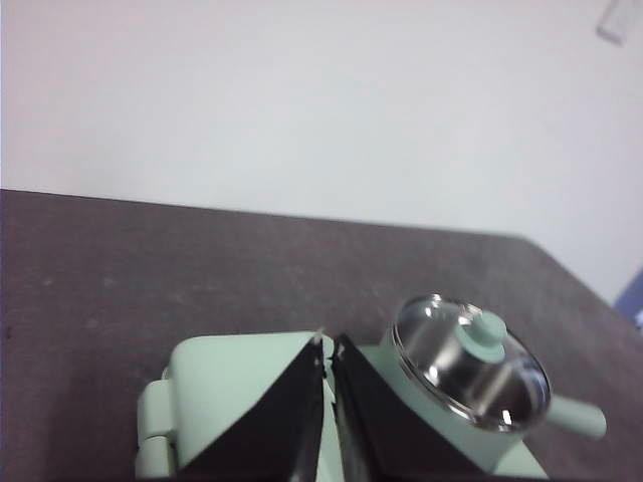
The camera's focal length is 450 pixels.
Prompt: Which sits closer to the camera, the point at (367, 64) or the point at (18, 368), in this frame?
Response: point at (18, 368)

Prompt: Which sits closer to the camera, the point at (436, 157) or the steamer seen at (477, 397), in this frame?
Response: steamer seen at (477, 397)

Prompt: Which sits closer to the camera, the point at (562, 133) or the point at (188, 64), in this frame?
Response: point at (188, 64)

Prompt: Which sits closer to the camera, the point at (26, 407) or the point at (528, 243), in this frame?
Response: point at (26, 407)

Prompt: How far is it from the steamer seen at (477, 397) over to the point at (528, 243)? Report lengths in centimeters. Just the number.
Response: 80.3

